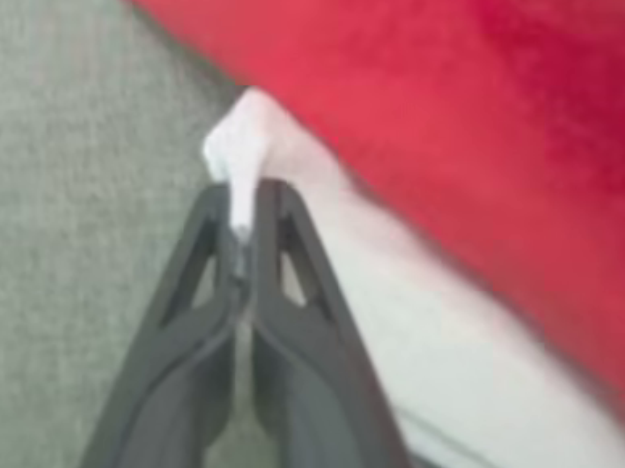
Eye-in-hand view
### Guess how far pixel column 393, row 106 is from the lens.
I'd say 138 mm.

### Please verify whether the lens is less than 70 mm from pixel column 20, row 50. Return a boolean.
False

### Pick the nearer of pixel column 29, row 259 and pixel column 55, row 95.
Pixel column 29, row 259 is nearer.

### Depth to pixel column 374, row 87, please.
140 mm or so.

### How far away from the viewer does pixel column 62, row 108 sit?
143 mm.

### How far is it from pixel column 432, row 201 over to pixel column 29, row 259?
They're about 66 mm apart.

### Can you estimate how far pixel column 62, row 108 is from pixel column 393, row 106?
I get 61 mm.

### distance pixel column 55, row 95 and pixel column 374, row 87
Straight line: 60 mm.

